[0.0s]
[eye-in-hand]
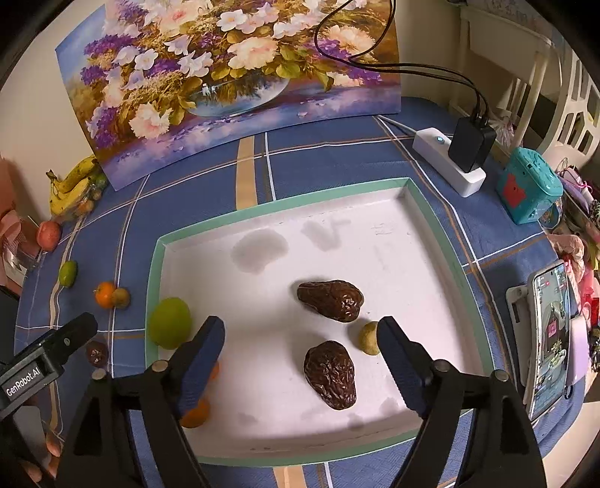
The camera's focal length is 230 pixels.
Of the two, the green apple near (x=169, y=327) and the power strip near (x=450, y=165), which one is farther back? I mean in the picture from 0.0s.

The power strip

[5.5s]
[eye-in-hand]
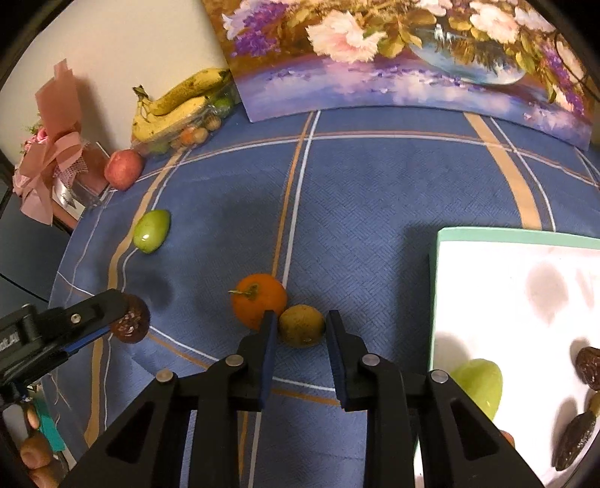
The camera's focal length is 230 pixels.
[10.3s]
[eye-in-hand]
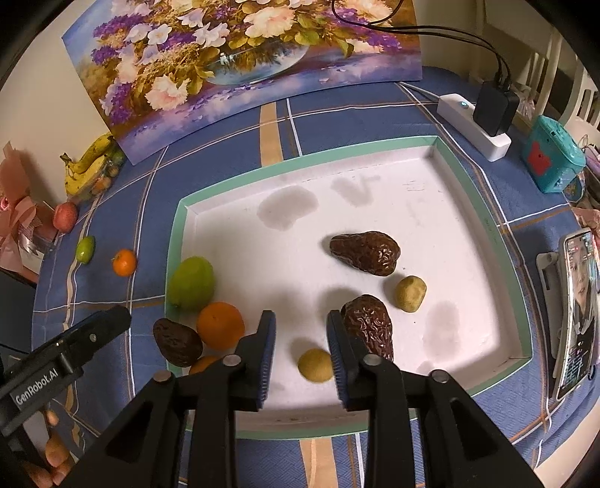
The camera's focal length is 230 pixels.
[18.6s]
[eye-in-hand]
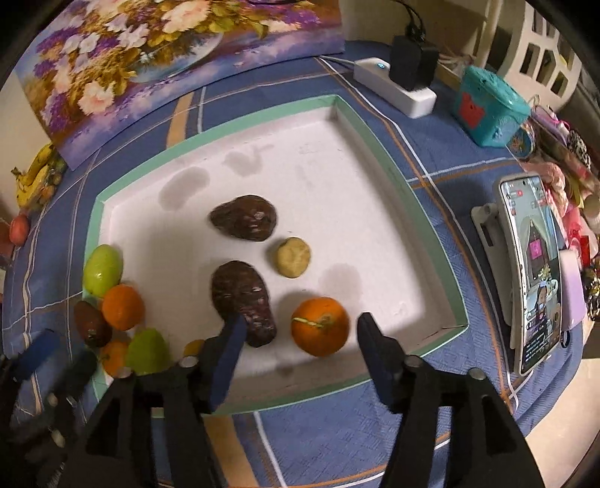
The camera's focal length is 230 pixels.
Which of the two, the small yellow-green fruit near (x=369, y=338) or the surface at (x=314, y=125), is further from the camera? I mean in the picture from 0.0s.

The surface at (x=314, y=125)

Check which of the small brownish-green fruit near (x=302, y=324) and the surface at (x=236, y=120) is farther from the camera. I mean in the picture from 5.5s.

The surface at (x=236, y=120)

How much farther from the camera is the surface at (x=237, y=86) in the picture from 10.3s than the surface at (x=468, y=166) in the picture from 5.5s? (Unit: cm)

13.4 cm

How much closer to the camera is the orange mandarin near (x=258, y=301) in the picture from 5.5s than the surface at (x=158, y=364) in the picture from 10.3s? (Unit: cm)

5.7 cm

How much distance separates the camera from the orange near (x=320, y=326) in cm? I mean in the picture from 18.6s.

12.0 cm

